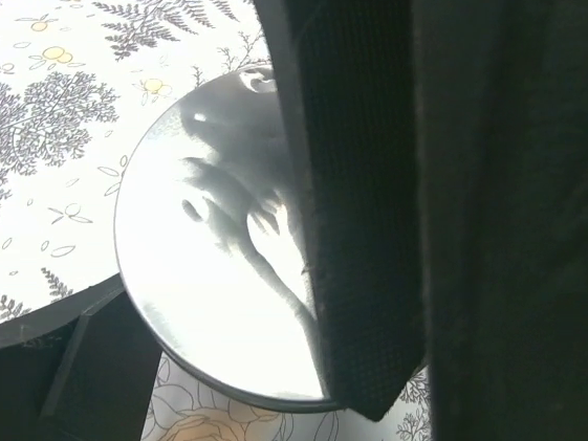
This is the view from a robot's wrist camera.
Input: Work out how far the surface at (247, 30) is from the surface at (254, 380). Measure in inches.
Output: Roughly 9.5 inches in a straight line.
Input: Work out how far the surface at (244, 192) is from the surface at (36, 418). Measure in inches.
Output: Roughly 2.3 inches in a straight line.
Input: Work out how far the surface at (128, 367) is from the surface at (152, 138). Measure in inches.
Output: Roughly 2.4 inches in a straight line.
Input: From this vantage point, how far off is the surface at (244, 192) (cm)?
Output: It's roughly 9.5 centimeters from the lens.
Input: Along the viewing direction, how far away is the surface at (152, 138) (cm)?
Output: It's about 10.0 centimeters away.
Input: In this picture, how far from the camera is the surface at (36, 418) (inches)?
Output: 2.8 inches, roughly.
